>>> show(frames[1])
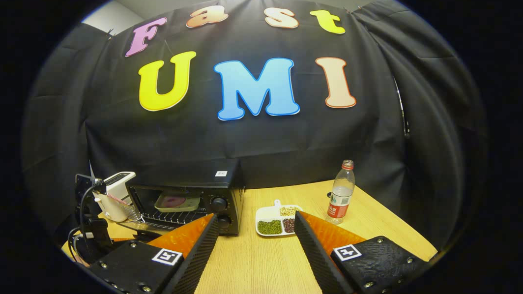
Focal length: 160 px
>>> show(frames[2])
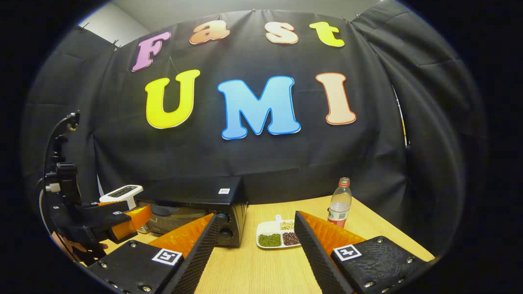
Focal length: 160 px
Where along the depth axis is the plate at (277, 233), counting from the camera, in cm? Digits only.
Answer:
43.0
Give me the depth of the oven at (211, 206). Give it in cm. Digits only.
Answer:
34.9
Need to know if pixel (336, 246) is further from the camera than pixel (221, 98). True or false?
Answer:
false
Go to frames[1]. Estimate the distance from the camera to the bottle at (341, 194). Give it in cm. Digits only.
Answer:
36.5
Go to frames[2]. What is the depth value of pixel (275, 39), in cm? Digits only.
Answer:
64.3
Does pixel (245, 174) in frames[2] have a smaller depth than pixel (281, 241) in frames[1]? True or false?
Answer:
false
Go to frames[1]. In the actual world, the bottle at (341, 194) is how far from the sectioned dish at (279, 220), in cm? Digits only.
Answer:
20.3
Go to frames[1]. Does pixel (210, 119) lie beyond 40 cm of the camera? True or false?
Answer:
true
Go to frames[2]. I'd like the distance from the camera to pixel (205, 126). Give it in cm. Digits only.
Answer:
63.8
